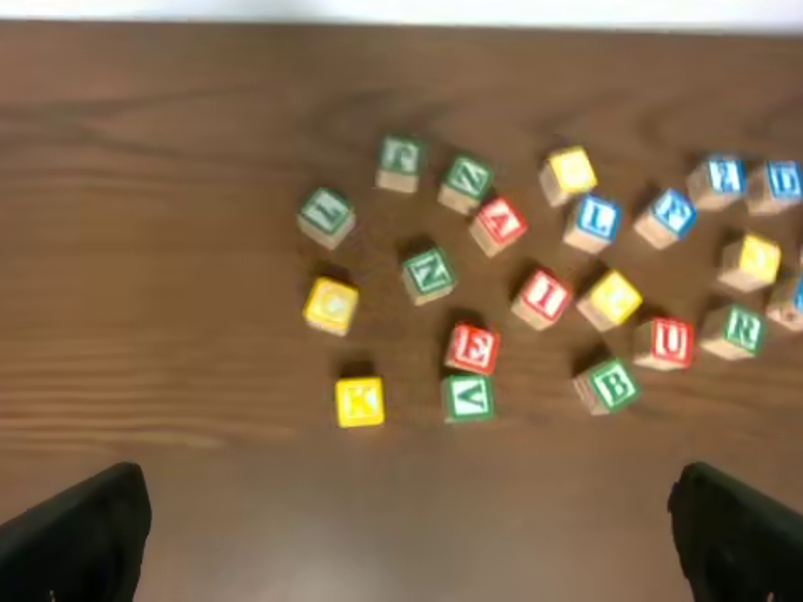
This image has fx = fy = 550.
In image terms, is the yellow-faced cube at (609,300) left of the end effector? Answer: no
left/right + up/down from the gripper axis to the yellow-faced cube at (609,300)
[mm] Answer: right by 151 mm, then down by 104 mm
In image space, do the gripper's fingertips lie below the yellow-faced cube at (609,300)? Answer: yes
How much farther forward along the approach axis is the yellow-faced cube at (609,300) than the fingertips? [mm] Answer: 292 mm
